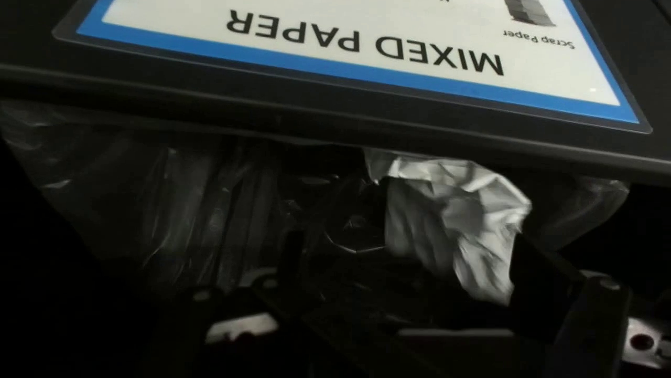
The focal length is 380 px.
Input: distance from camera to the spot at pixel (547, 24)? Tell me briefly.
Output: The camera is 25 centimeters from the spot at pixel (547, 24).
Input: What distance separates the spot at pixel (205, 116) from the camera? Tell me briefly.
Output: I'd say 17 centimeters.
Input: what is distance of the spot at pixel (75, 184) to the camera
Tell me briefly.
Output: 27 centimeters.
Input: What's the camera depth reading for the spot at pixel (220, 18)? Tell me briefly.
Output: It's 19 centimeters away.
